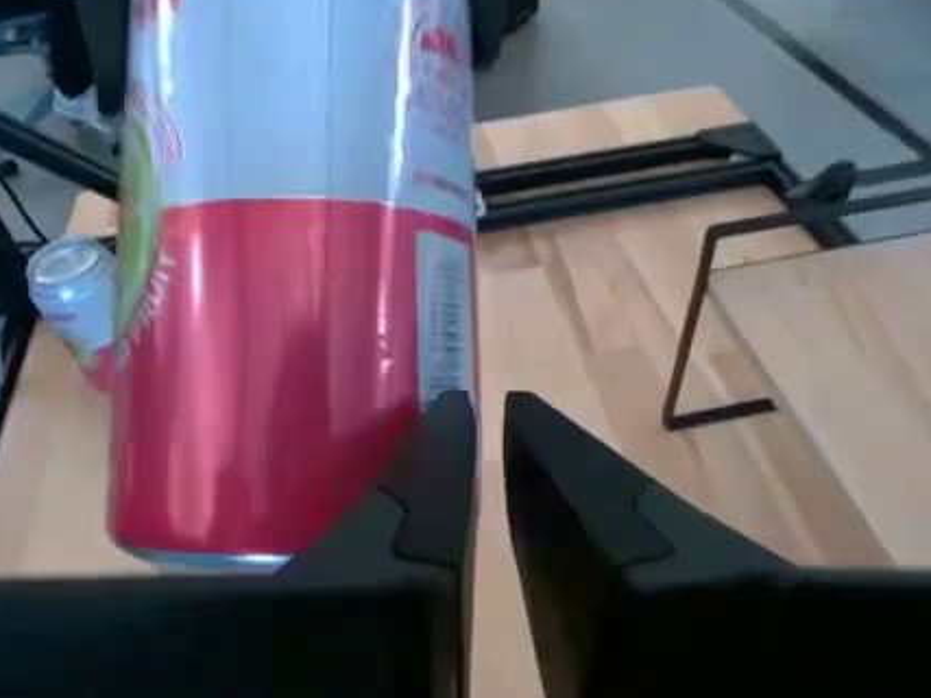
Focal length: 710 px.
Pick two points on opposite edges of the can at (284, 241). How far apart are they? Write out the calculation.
Real size: about 5.7 cm
Opposite edges: (122, 236), (472, 248)
Size in the image = sqrt((472 - 122)^2 + (248 - 236)^2) = 350 px
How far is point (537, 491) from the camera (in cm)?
8.5
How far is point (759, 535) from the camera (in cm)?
44.9
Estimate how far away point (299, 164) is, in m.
0.10
